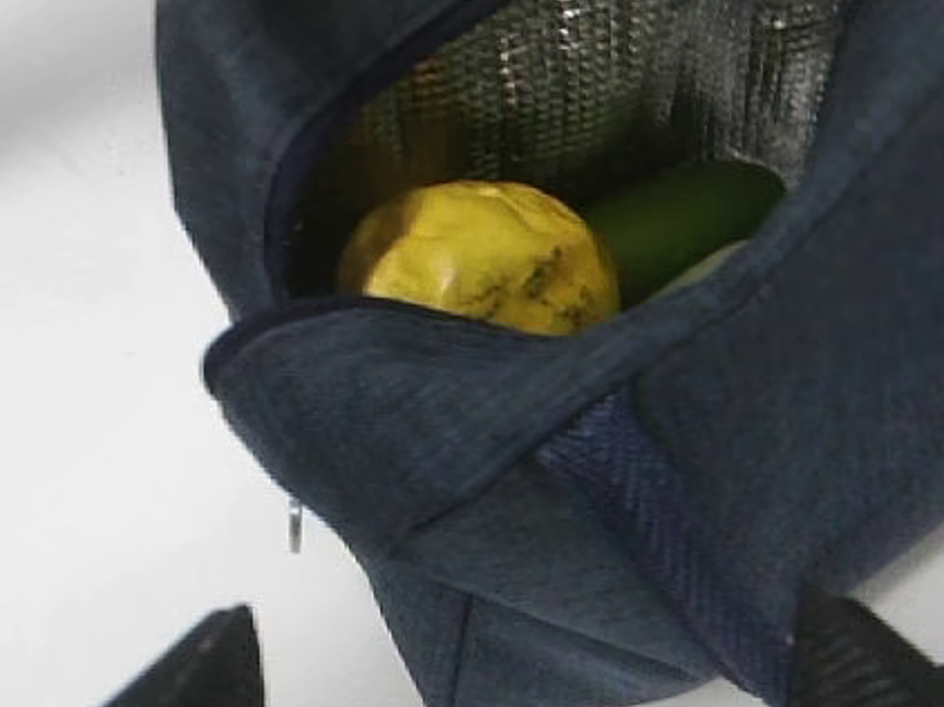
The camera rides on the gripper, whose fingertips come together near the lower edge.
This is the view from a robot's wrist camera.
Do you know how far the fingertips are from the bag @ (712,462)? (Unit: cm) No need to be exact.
8 centimetres
